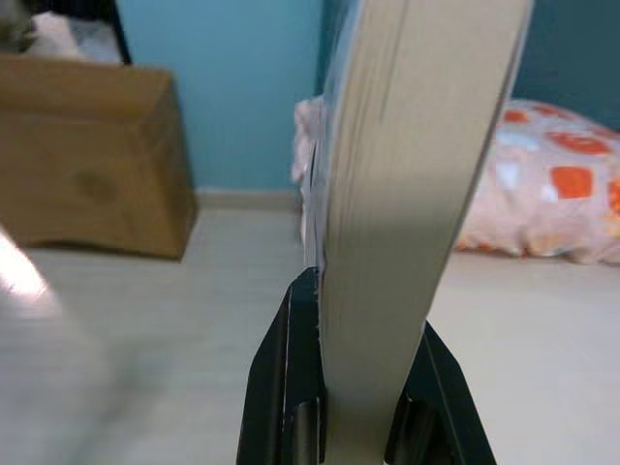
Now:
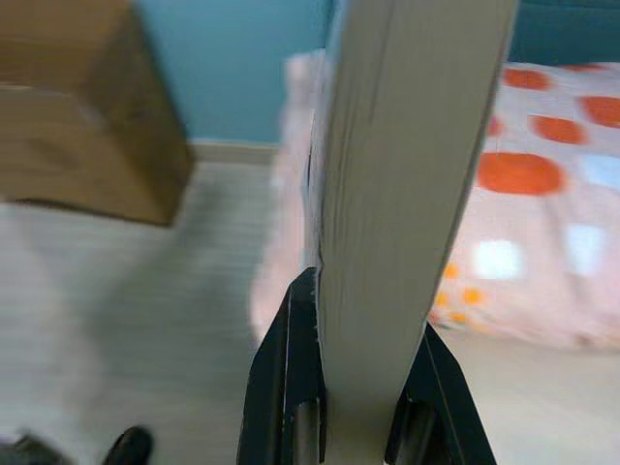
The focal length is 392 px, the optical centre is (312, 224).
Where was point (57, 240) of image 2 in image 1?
[77, 277]
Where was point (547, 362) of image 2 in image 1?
[505, 265]
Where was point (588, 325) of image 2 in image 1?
[522, 224]
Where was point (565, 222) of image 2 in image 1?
[496, 163]
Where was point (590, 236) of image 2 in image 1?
[512, 169]
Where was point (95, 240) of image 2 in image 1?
[113, 275]
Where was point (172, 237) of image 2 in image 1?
[182, 271]
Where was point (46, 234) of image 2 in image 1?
[67, 273]
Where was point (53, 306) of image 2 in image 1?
[74, 335]
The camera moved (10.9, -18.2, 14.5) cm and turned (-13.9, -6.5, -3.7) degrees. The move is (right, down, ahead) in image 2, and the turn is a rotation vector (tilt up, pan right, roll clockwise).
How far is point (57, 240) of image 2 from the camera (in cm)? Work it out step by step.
Match in image 1: (77, 277)
Lens distortion: small
Without the rotation = (77, 277) rotated by (13.9, 6.5, 3.7) degrees = (134, 168)
Disparity in x = 134 - 57 = 77 px
Pixels from centre = 134 - 312 = -178 px
Depth = (focal length * move right - pixels from centre * move ahead) / disparity = (392 * 10.9 - (-178) * 14.5) / 77 = (4272.8 - (-2581)) / 77 = 6853.8 / 77 = 89.0 cm
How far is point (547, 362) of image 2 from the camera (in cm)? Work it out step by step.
Match in image 1: (505, 265)
Lens distortion: small
Without the rotation = (505, 265) rotated by (13.9, 6.5, 3.7) degrees = (564, 184)
Disparity in y = 184 - 362 = -178 px
Pixels from centre = 184 - 224 = -40 px
Depth = (focal length * move down - pixels from centre * move ahead) / disparity = (392 * (-18.2) - (-40) * 14.5) / (-178) = (-7134.4 - (-580)) / (-178) = -6554.4 / (-178) = 36.8 cm
